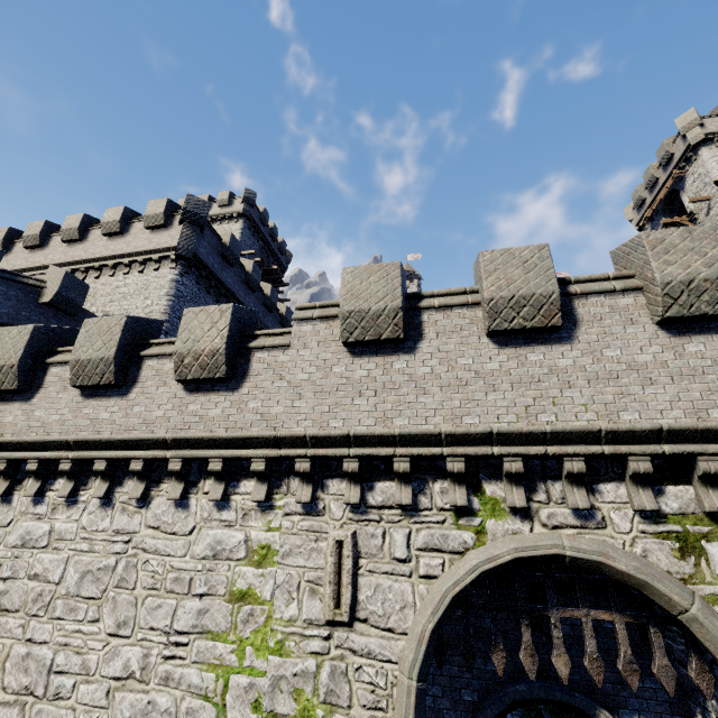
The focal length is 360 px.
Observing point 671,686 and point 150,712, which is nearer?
point 671,686

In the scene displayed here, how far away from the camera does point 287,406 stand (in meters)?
7.70

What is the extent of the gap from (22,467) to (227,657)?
7302 mm

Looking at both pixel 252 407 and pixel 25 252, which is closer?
pixel 252 407

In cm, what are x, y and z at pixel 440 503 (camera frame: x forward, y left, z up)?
(677, -153, -272)

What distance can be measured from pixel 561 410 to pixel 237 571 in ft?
22.7

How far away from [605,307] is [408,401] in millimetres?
4260

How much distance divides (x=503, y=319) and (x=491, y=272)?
1.03 metres

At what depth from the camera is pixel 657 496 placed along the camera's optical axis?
609 cm

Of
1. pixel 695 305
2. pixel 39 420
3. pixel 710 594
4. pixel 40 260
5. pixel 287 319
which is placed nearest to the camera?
pixel 710 594

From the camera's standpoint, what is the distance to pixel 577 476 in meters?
6.27

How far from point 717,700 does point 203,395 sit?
35.9 feet

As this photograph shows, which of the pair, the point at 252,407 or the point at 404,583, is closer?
the point at 404,583

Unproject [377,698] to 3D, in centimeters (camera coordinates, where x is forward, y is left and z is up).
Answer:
(584, -30, -552)

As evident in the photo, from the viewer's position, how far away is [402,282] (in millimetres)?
7742

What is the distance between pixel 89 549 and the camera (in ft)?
26.1

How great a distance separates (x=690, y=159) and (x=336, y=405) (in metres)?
41.5

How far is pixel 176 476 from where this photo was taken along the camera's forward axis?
802 centimetres

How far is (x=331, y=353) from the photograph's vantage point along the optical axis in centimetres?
798

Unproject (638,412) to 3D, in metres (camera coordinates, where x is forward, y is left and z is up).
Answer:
(6.21, -4.84, -0.92)

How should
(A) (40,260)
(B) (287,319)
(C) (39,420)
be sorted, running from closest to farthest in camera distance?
1. (C) (39,420)
2. (A) (40,260)
3. (B) (287,319)

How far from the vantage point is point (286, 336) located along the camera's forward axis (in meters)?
8.56

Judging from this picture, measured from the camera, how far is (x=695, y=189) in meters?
30.6
